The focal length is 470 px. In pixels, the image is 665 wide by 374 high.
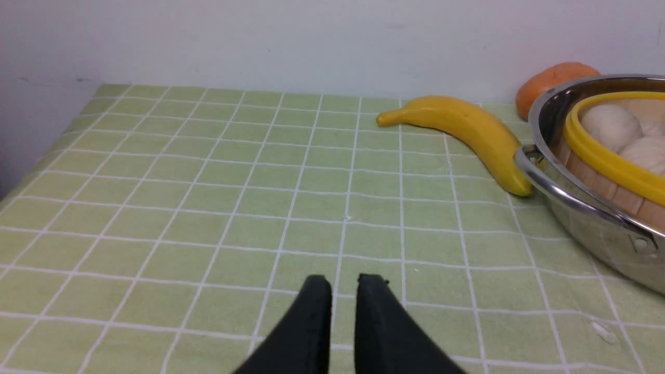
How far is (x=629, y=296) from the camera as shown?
12.47 inches

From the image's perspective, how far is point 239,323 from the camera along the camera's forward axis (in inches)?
11.63

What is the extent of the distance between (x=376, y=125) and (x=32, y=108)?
1.440 ft

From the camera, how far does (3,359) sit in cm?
27.2

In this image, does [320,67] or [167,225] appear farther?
[320,67]

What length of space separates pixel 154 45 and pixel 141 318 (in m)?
0.348

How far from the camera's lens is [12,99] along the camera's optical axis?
593 mm

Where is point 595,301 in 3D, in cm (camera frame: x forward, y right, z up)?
(31.3, 17.5, -7.7)

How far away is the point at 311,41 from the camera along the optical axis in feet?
1.697

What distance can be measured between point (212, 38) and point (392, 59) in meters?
0.200

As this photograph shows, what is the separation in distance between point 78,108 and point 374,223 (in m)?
0.434

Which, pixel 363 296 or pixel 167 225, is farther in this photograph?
pixel 167 225

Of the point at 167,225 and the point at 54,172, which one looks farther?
the point at 54,172

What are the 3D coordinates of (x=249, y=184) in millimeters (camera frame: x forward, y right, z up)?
(412, -73, 2)

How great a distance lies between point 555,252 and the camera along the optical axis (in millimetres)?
350

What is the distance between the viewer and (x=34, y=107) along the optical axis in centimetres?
59.9

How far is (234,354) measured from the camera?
0.278 m

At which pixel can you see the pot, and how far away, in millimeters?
[598, 228], 304 millimeters
